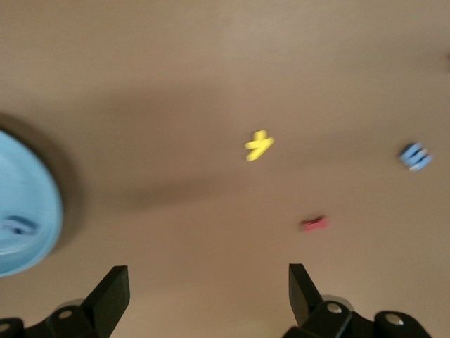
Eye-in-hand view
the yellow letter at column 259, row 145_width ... 2.0 cm
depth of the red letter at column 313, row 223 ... 37.5 cm
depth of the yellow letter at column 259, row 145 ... 32.4 cm
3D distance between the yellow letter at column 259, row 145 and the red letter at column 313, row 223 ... 14.1 cm
